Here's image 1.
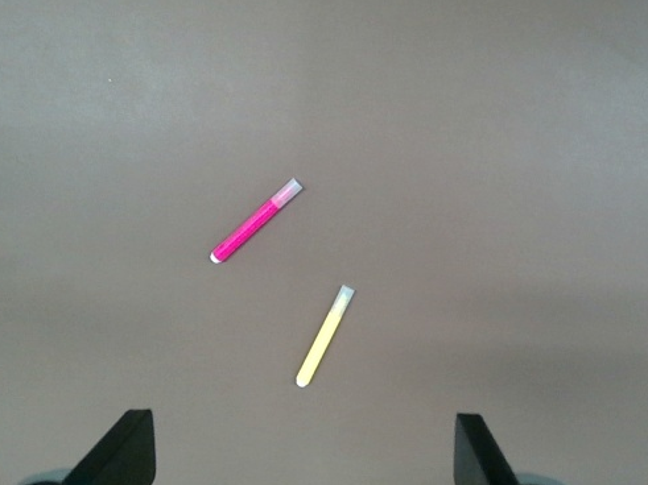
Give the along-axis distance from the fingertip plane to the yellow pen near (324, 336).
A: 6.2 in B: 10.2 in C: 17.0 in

C: 17.0 in

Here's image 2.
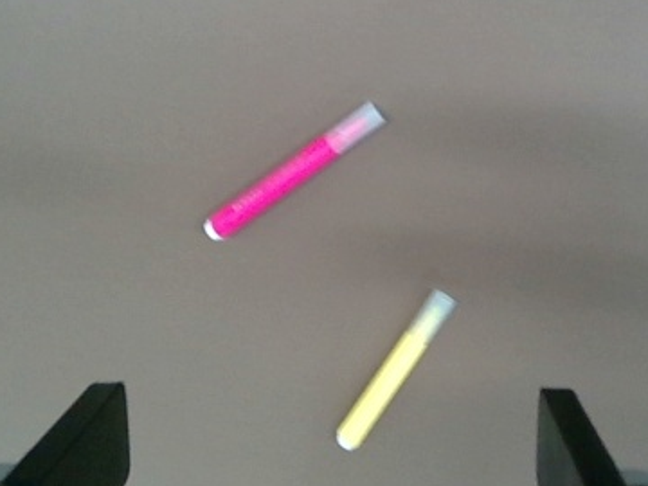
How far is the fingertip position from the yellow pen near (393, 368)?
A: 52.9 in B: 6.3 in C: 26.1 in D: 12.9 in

D: 12.9 in

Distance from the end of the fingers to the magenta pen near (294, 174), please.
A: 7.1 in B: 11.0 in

B: 11.0 in

